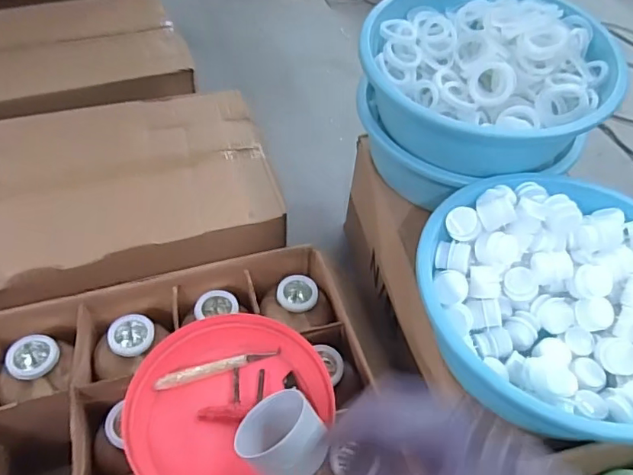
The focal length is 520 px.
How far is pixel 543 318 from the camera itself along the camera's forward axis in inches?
26.60

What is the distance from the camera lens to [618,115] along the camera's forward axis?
4.902 feet

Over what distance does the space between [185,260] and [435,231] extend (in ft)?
1.274

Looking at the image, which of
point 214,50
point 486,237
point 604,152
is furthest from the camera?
point 214,50

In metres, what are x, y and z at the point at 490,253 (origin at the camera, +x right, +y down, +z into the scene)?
(0.222, 0.020, 0.654)

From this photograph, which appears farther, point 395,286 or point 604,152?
point 604,152

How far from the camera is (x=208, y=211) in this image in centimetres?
83.2

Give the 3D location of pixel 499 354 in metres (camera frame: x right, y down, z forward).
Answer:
(0.232, 0.147, 0.650)

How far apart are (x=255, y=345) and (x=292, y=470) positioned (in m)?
0.165

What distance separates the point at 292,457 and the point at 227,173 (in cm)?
49.0

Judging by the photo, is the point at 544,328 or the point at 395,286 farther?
the point at 395,286

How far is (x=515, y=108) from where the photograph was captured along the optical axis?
2.316ft

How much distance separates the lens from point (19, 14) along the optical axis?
111.7 centimetres

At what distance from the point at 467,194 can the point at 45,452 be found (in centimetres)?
70.3

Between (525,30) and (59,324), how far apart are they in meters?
0.769

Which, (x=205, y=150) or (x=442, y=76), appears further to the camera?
(x=205, y=150)

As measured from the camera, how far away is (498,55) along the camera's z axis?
72.3 centimetres

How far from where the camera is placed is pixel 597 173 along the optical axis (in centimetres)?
141.1

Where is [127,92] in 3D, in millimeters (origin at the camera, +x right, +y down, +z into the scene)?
(-384, -295, 1055)

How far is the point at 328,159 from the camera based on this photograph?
1.324 metres

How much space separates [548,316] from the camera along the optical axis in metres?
0.674

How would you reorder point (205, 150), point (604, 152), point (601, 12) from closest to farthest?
point (205, 150) < point (604, 152) < point (601, 12)

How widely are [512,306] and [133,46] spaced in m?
0.931
